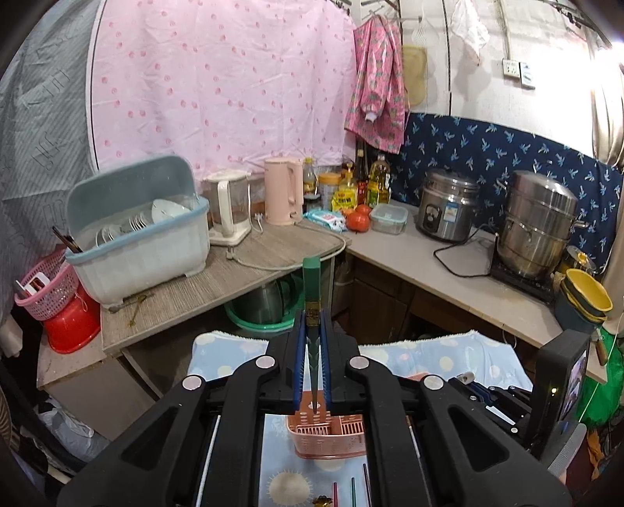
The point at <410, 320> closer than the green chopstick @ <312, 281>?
No.
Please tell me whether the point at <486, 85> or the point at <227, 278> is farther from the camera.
The point at <486, 85>.
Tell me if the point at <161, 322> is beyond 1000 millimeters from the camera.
No.
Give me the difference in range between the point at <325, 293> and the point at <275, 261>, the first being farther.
281 millimeters.
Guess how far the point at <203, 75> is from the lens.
561 millimeters.
